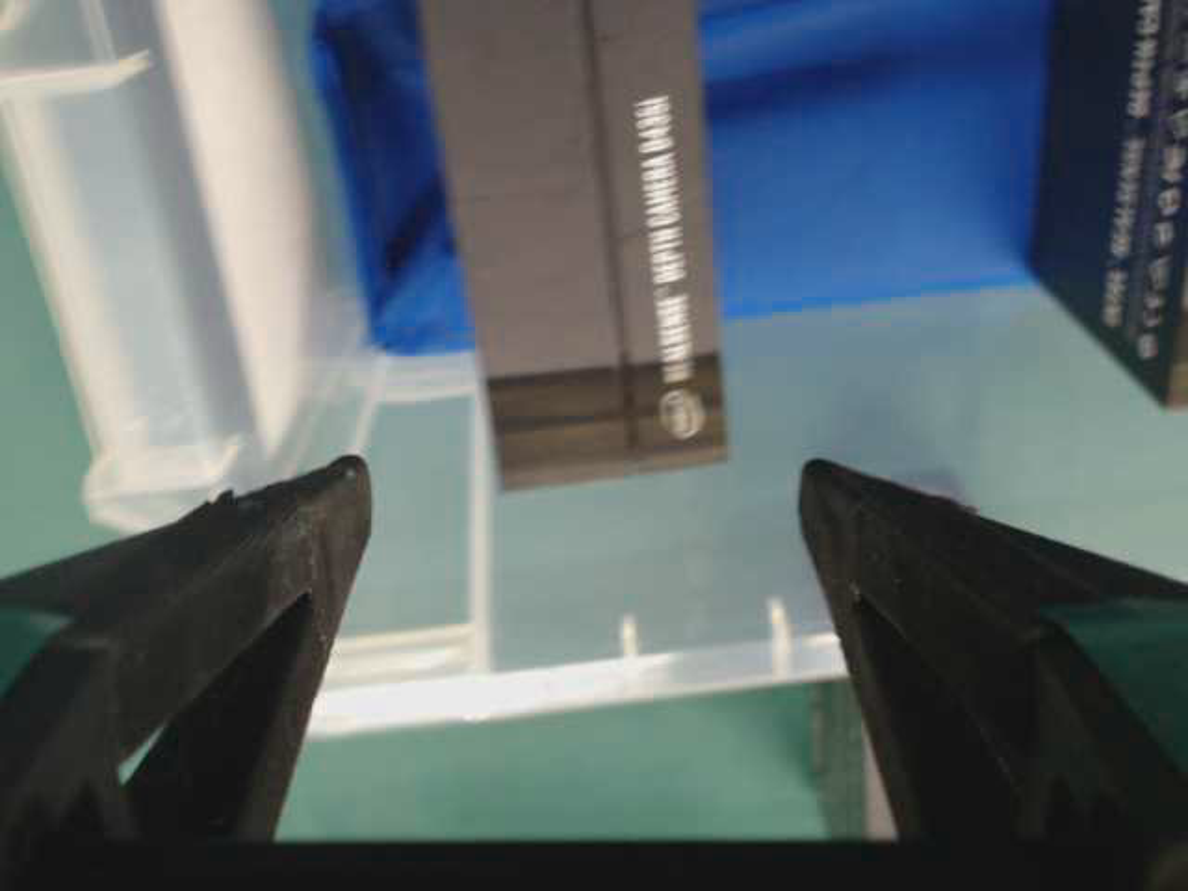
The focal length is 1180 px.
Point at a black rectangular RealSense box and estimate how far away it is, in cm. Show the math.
Location: (567, 101)
Edge pixels: (458, 245), (710, 223)
Span in pixels = √((710 - 458)² + (245 - 223)²) = 253 px
Real span ≈ 5.2 cm
Distance = focal length × real span / span in pixels = 1180 × 5.2 / 253 = 24.3 cm
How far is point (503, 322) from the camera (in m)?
0.250
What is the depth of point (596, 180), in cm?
23.7
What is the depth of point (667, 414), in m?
0.261
